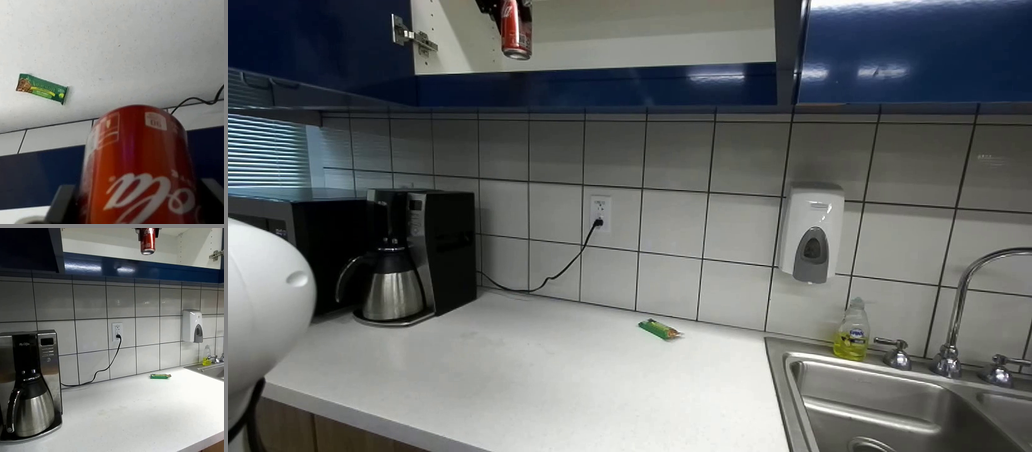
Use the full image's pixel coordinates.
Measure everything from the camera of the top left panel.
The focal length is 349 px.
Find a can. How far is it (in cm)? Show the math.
Position in the image: (144, 185)
Edges: (80, 196), (197, 188)
Span in pixels = sqrt((197 - 80)**2 + (196 - 188)**2) = 117 px
Physical span ~ 5.1 cm
Depth = focal length * physical span / span in pixels = 349 * 5.1 / 117 = 15.2 cm
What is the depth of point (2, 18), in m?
0.828
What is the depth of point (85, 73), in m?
0.892
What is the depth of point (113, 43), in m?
0.833
